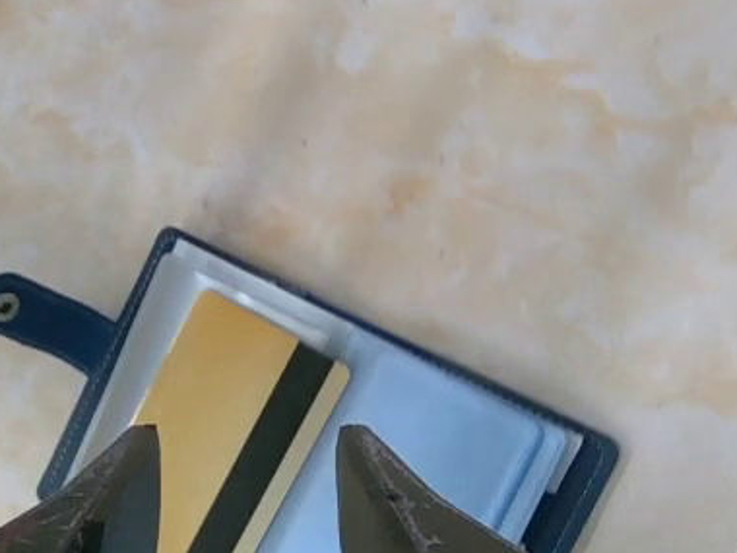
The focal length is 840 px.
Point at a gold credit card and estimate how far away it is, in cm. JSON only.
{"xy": [243, 390], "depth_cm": 25.7}
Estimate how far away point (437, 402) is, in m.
0.235
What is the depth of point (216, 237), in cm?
29.2
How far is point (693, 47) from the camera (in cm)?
23.5
